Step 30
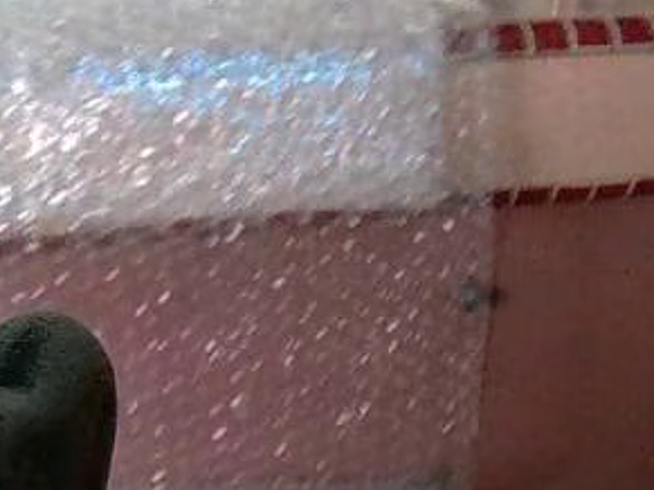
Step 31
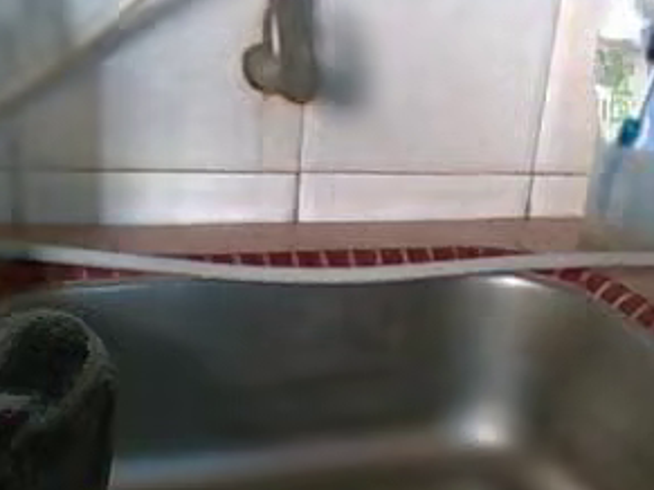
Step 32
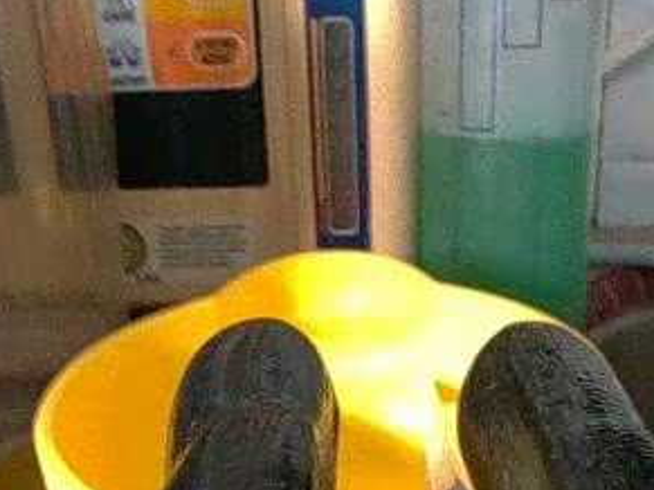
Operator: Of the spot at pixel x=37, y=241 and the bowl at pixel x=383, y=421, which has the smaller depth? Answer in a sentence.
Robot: In this photo, of the spot at pixel x=37, y=241 and the bowl at pixel x=383, y=421, the one closer to the camera is the bowl at pixel x=383, y=421.
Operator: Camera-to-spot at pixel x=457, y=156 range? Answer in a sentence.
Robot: The spot at pixel x=457, y=156 sits 0.291 meters from the camera.
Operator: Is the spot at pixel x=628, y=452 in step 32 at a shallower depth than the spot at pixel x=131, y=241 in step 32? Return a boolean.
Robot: true
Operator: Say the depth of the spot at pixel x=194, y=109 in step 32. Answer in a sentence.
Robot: The spot at pixel x=194, y=109 in step 32 lies at roughly 0.294 meters from the camera.
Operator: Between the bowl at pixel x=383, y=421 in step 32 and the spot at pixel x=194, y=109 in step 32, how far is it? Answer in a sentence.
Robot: Measured point to point, the spot at pixel x=194, y=109 in step 32 and the bowl at pixel x=383, y=421 in step 32 are 0.127 meters apart.
